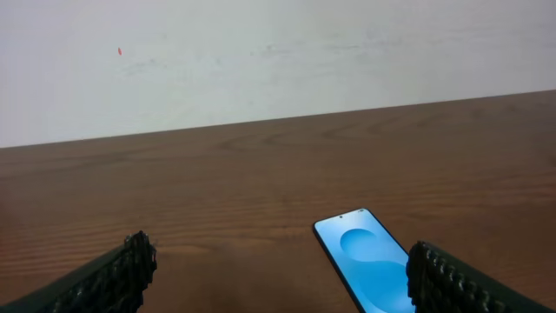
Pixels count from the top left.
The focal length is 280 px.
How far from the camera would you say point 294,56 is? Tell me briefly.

The distance between the lens and point 294,56 is 56.7cm.

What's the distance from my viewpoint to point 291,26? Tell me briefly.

The estimated depth of point 291,26 from the camera is 54.0cm.

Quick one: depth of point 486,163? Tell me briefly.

From where the picture was taken, point 486,163 is about 43.3cm away.

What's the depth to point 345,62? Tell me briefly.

The distance from the camera to point 345,62 is 58.9cm.

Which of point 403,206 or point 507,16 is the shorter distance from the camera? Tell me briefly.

Measured from the camera, the closer of point 403,206 and point 507,16 is point 403,206.

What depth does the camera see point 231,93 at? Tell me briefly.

The camera is separated from point 231,93 by 58.6cm.

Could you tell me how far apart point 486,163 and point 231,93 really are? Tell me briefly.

The actual distance between point 486,163 and point 231,93 is close to 47.0cm.

